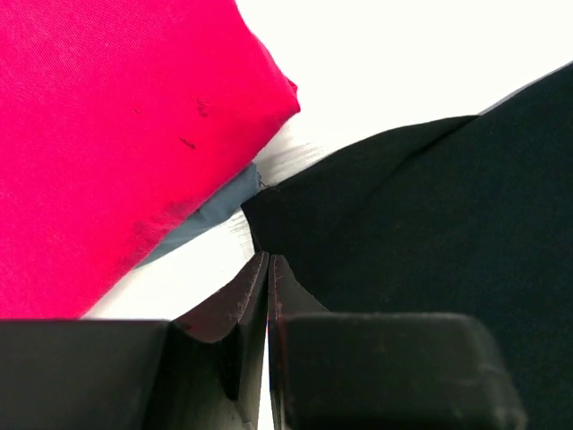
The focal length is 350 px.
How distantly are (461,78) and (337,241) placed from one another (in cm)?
11.8

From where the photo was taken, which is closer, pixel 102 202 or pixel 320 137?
pixel 102 202

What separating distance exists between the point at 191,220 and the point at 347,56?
5.03 inches

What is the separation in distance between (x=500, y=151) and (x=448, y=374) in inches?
8.41

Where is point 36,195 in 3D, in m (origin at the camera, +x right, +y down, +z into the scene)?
(-0.088, -0.009, 0.123)

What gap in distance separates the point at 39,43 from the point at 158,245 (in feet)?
0.297

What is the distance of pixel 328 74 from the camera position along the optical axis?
0.656 feet

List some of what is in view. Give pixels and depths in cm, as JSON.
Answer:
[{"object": "red-pink t-shirt", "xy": [116, 134], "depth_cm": 12.2}, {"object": "teal-blue t-shirt", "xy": [219, 208], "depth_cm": 16.3}]

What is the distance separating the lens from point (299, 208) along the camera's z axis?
0.211m

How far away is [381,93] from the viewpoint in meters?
0.201

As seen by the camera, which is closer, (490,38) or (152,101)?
(152,101)

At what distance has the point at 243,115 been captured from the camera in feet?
0.441

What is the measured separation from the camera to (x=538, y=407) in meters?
0.226

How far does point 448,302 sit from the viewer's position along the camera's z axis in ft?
0.716

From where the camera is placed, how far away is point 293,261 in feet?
0.708

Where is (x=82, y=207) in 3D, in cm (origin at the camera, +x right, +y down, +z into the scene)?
(-7.3, -0.5, 12.6)

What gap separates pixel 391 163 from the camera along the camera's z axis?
20.5 cm
